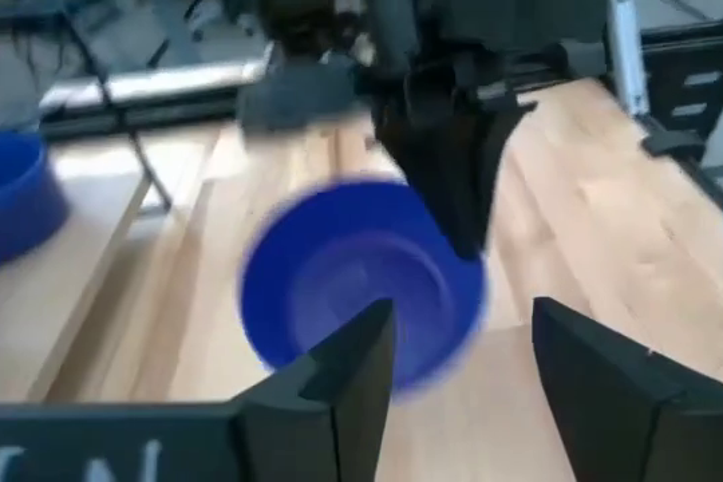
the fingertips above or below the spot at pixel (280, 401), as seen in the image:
above
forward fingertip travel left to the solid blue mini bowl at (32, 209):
20.5 centimeters
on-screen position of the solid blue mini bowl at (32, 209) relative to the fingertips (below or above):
above
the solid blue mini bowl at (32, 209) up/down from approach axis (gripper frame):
down 2.7 centimeters
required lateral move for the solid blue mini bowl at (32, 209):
left
